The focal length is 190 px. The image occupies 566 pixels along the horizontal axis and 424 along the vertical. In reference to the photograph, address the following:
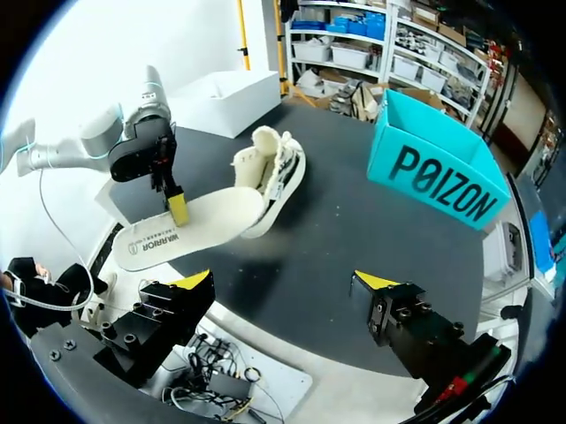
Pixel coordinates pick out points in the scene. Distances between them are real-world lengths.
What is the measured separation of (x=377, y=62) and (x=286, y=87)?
122.3 cm

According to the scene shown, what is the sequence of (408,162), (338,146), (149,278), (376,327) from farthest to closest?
1. (149,278)
2. (338,146)
3. (408,162)
4. (376,327)

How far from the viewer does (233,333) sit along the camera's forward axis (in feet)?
2.619

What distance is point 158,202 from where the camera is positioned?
1.352 feet

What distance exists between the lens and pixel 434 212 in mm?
353

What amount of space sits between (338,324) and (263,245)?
19.5 cm

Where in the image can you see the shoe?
(270,168)

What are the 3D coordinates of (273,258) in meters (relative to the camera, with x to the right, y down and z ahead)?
(-0.019, 0.085, 0.323)

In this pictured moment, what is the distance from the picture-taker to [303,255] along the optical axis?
32.3cm

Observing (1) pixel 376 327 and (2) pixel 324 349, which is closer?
(1) pixel 376 327

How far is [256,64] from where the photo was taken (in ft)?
5.652

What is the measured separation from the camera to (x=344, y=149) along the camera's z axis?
18.96 inches

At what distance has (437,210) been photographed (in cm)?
35.4

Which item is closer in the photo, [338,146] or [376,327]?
[376,327]

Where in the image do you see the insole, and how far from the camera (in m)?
(191, 229), 0.223 m

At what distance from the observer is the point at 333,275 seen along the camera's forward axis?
30.0 cm

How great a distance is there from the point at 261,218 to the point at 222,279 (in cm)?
13.1

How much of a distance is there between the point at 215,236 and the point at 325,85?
2.445 metres

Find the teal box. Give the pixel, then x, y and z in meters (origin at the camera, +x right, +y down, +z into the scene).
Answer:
(437, 173), at (0.327, -0.078, 0.295)

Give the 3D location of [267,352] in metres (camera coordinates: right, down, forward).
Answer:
(-0.086, 0.733, 0.749)
